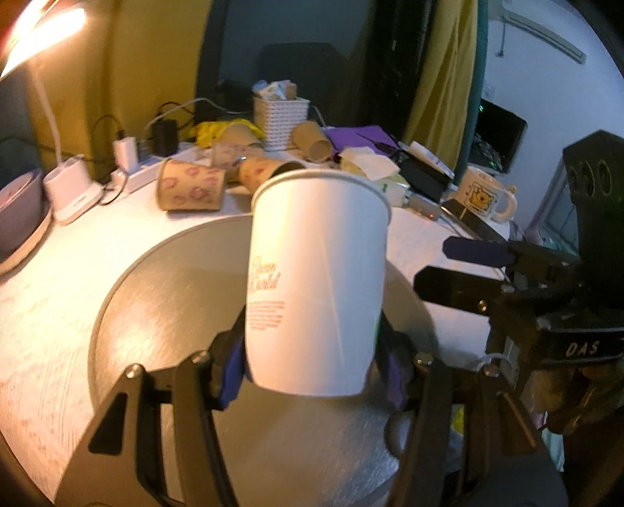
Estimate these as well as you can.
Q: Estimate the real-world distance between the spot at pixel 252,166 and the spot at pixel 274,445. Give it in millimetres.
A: They're about 301 mm apart.
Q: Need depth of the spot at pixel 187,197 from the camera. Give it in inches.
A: 10 in or so.
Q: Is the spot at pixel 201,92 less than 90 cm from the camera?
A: Yes
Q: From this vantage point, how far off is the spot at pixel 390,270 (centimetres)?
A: I'd estimate 25 cm.
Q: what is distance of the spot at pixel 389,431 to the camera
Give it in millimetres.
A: Maybe 126 mm.
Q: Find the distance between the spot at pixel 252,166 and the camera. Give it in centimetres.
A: Around 29 cm.
